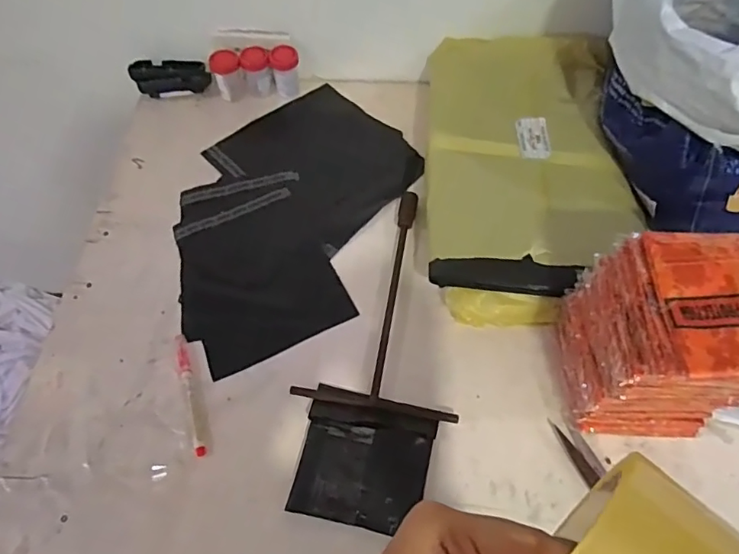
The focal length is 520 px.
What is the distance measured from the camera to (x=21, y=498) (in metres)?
0.517

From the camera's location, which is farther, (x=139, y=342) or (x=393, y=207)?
(x=393, y=207)

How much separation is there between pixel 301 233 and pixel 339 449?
298 mm

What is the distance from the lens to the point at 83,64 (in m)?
1.455

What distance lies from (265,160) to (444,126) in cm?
26.2

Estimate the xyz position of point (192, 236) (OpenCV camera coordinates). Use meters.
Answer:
(-0.237, -0.054, 0.695)

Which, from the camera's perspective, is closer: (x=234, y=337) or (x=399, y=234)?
(x=234, y=337)

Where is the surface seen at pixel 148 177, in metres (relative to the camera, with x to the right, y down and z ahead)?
(-0.315, -0.142, 0.742)

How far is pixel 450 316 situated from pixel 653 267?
0.815 feet

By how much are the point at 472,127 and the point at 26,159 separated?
135.6 centimetres

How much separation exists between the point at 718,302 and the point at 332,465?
14.74 inches

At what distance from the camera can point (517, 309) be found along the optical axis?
0.623 metres

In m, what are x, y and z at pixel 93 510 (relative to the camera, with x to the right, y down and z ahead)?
(-0.273, 0.232, 0.515)

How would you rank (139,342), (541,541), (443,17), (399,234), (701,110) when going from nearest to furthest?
1. (541,541)
2. (701,110)
3. (139,342)
4. (399,234)
5. (443,17)

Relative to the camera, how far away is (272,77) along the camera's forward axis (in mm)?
807

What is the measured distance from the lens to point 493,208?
0.643 metres

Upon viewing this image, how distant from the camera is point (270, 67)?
790mm

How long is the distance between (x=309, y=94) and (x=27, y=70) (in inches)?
37.27

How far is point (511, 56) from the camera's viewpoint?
743 mm

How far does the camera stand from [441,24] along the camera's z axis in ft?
2.568

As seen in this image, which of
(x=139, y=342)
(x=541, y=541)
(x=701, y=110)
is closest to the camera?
(x=541, y=541)

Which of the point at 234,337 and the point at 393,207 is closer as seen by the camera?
the point at 234,337

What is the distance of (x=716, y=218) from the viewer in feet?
1.940
